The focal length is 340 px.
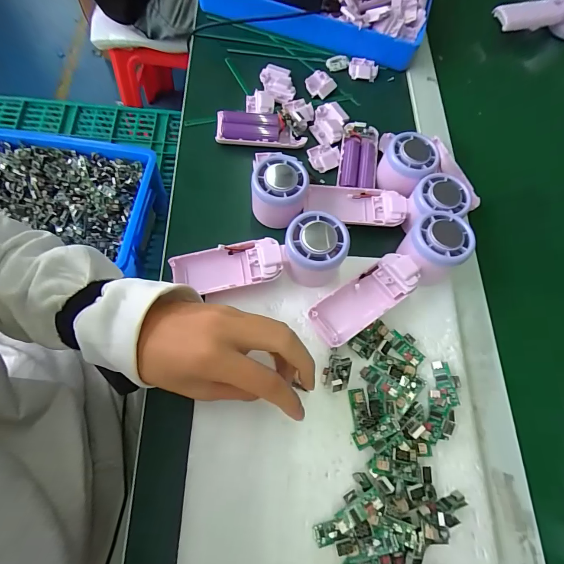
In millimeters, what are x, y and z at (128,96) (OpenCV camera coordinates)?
(-438, -526, 960)

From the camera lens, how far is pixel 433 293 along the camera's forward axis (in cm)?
34.3

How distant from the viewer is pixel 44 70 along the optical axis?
1.331 metres

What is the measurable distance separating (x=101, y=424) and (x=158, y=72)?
121.8 cm

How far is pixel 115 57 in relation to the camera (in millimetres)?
869

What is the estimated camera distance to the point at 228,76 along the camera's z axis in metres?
0.489

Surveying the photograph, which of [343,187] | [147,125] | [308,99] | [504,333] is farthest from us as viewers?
[147,125]

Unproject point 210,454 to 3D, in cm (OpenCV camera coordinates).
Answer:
(-5.9, 14.3, 28.0)

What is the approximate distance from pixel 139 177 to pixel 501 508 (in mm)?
694

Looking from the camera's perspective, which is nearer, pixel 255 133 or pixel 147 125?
pixel 255 133

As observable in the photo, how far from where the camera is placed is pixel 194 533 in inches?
10.32

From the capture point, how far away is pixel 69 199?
606 mm

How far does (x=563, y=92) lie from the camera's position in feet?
2.314

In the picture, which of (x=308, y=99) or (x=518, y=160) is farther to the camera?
(x=518, y=160)

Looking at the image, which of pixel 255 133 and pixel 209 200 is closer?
pixel 255 133

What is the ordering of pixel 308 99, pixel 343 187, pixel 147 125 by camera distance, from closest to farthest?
pixel 343 187 < pixel 308 99 < pixel 147 125

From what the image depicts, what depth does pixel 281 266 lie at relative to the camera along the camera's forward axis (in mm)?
308

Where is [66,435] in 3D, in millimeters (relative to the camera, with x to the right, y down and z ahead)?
(-228, 163, 359)

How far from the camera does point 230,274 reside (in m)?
0.335

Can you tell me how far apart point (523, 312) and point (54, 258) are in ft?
2.673

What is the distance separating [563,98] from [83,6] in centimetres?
146.3

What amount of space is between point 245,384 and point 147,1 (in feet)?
2.705

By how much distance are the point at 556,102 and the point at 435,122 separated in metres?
0.402
